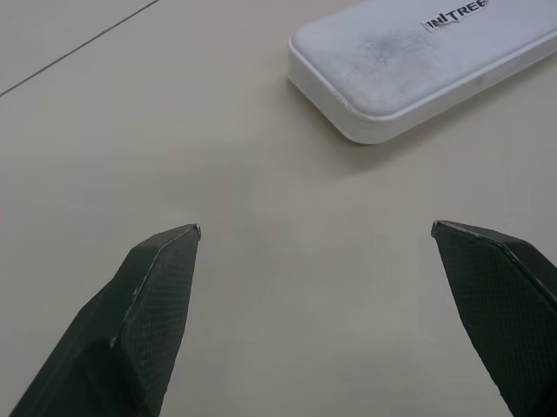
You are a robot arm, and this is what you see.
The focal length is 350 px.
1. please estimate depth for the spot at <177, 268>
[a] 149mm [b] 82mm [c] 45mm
b
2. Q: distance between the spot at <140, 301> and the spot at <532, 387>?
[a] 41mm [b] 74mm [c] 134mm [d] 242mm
b
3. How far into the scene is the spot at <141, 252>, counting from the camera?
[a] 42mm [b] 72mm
b
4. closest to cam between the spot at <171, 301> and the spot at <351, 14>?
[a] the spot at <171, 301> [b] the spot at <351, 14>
a
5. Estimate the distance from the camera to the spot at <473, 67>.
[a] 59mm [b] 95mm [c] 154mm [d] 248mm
c
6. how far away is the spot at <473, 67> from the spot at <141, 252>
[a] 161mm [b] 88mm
a
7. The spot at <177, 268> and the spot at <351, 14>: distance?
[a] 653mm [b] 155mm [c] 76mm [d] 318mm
b
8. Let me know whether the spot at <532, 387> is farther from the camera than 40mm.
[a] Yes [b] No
a
